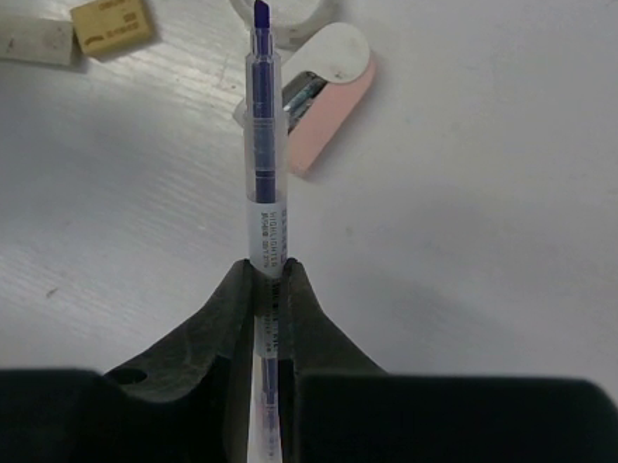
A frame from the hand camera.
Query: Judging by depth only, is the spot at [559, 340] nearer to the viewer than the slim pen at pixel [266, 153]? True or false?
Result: False
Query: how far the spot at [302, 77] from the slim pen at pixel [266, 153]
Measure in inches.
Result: Close to 4.7 in.
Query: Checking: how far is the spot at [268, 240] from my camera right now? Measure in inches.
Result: I'd estimate 5.3 in.
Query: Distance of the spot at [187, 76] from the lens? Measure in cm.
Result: Looks like 25.6 cm.
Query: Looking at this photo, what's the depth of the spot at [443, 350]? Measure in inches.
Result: 10.8 in.
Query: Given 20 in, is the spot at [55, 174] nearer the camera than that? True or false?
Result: True
